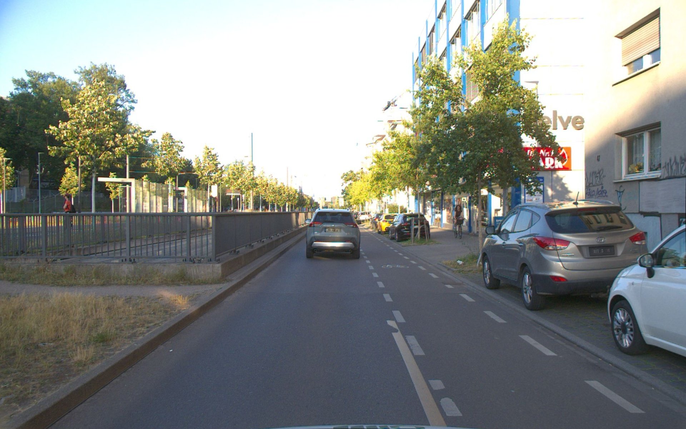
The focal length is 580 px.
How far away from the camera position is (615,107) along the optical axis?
1694 cm

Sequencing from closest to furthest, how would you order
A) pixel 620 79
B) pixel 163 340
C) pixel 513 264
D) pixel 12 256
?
pixel 163 340 → pixel 513 264 → pixel 12 256 → pixel 620 79

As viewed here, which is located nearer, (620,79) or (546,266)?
(546,266)

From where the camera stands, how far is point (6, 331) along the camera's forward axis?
22.6 ft

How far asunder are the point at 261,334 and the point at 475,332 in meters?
2.86

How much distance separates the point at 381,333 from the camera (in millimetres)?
7608

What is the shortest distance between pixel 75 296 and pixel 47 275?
299cm

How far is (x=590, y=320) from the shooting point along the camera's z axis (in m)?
8.23

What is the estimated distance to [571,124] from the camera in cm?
2645

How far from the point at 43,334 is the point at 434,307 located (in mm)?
5865

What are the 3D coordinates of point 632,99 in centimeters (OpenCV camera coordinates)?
(788, -296, 1603)

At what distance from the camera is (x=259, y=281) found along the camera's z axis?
1344cm

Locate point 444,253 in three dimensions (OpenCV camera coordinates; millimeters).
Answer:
(3610, 1513, 21653)

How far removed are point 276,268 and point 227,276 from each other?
414 centimetres

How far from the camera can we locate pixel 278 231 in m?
25.0

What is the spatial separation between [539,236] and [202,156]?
35747 millimetres

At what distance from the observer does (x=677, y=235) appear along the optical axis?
572cm

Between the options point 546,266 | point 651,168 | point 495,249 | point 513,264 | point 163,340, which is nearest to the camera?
point 163,340

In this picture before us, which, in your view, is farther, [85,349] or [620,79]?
[620,79]

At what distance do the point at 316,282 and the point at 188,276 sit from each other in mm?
2929

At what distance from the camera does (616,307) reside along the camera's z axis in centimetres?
672

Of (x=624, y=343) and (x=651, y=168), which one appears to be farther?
(x=651, y=168)

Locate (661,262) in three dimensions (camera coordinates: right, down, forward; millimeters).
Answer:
(3117, 490, 5743)
